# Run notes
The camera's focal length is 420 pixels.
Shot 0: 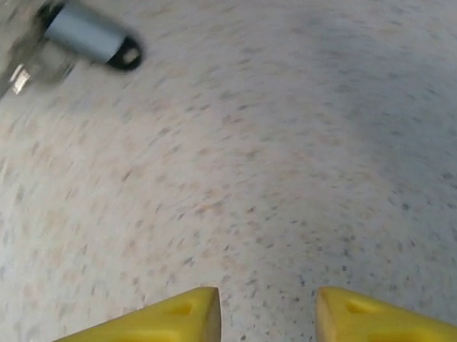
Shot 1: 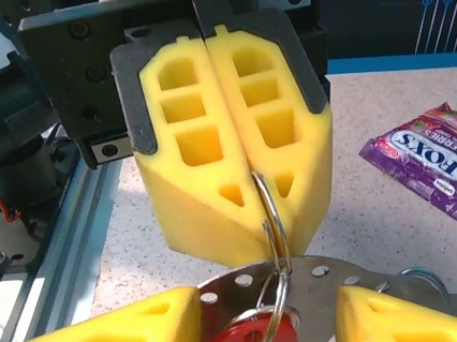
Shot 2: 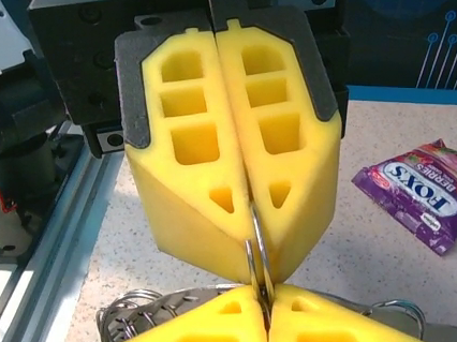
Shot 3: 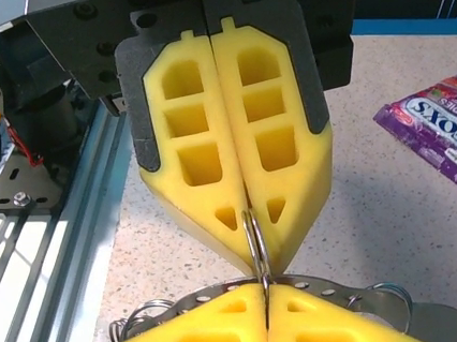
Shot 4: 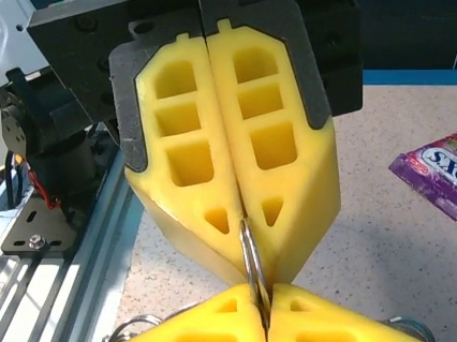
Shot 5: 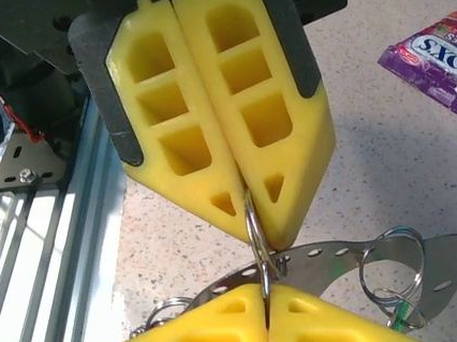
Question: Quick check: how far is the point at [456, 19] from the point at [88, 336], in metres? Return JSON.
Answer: {"estimate_m": 0.497}

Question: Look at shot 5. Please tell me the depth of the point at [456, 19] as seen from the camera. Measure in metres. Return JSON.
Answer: {"estimate_m": 0.463}

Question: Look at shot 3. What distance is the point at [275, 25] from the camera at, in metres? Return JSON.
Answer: {"estimate_m": 0.112}

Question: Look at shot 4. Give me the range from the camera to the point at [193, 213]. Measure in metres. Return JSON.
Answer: {"estimate_m": 0.095}

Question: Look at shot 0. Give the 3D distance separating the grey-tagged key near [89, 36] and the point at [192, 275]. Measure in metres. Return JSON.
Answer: {"estimate_m": 0.121}

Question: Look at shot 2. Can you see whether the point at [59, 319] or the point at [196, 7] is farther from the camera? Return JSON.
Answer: {"estimate": "point at [59, 319]"}

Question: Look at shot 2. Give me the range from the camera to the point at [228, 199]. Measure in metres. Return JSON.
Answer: {"estimate_m": 0.091}

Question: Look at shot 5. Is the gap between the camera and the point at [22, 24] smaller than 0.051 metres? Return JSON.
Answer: {"estimate": false}

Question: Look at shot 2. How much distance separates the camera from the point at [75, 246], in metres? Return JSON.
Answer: {"estimate_m": 0.435}

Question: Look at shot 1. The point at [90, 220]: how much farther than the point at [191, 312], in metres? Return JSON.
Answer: {"estimate_m": 0.366}

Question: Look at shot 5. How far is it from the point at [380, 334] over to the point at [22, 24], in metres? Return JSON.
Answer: {"estimate_m": 0.117}

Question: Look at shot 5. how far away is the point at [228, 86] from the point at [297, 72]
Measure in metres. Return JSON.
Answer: {"estimate_m": 0.016}

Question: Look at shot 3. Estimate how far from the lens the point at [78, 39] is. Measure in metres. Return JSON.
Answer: {"estimate_m": 0.133}

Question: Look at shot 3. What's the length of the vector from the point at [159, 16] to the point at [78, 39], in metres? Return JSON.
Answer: {"estimate_m": 0.030}

